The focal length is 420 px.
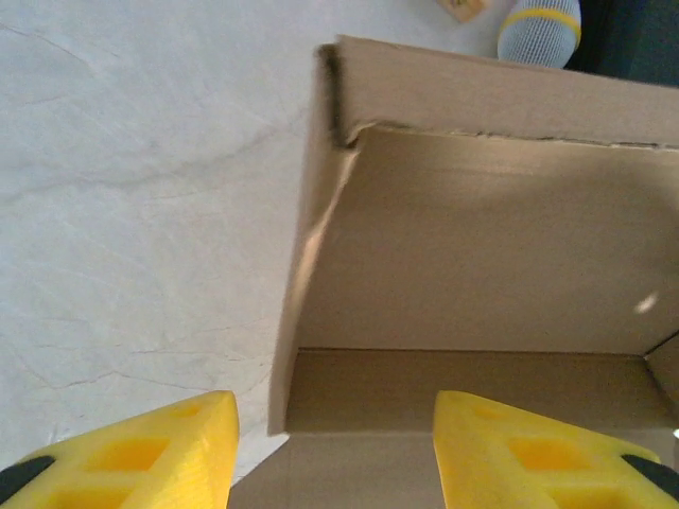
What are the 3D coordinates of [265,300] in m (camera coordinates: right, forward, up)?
(-0.046, 0.282, -0.030)

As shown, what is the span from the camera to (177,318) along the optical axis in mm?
266

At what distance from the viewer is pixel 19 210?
0.758ft

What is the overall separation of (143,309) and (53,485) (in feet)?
0.714

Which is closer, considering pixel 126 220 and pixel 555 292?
pixel 555 292

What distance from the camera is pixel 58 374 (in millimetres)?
250

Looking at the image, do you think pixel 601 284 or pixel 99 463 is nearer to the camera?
pixel 99 463

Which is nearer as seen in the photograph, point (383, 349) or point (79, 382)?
point (383, 349)

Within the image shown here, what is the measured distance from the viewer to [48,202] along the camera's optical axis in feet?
0.769

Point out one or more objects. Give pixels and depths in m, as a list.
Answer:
- table (127,212): 0.248 m

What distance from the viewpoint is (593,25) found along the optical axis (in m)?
0.276

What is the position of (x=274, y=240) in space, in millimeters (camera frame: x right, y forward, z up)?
(-39, 277, 10)

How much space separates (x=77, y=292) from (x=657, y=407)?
32.1 cm

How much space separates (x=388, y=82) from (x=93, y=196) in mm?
219

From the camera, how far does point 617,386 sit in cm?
20.8

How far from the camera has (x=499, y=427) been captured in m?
0.071

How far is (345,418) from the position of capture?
6.95 inches

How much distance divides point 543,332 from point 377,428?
0.092m
